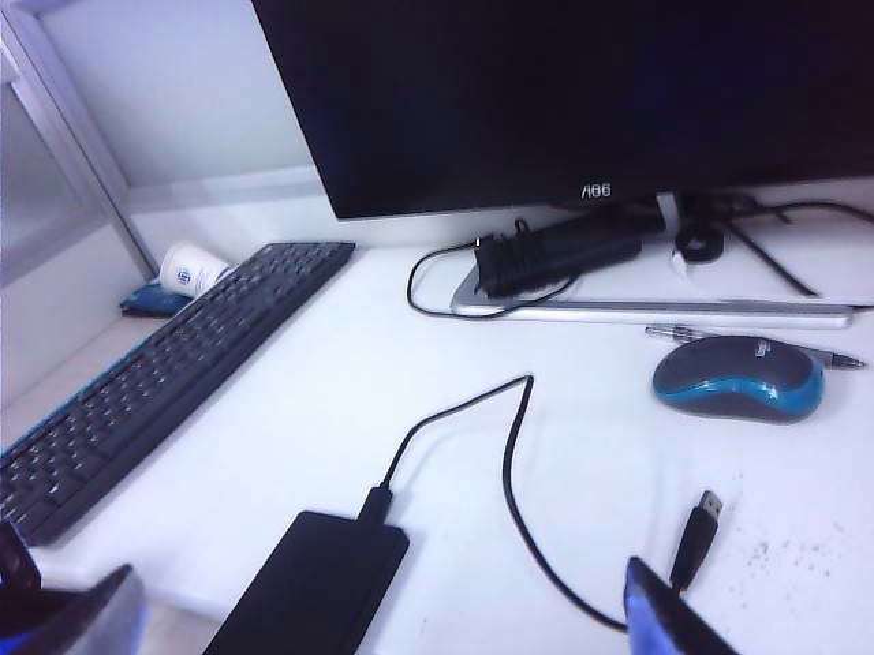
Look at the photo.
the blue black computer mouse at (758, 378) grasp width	5 cm.
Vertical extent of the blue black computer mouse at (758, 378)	3 cm.
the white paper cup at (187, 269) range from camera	83 cm.
